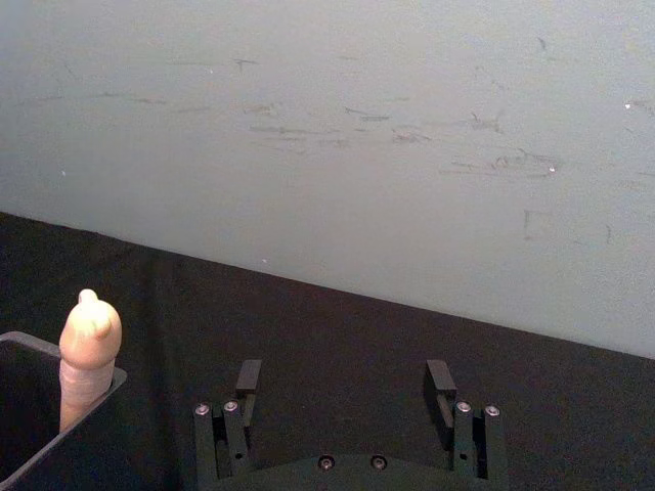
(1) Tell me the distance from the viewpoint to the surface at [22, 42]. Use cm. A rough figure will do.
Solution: approximately 45cm
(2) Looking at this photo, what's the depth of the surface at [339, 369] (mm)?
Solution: approximately 326mm
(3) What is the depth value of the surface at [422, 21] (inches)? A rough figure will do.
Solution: approximately 12in
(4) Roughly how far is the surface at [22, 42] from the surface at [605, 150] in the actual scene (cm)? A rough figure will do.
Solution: approximately 59cm
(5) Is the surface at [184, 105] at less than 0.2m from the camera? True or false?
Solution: false
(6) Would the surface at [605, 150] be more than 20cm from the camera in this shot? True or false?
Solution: true
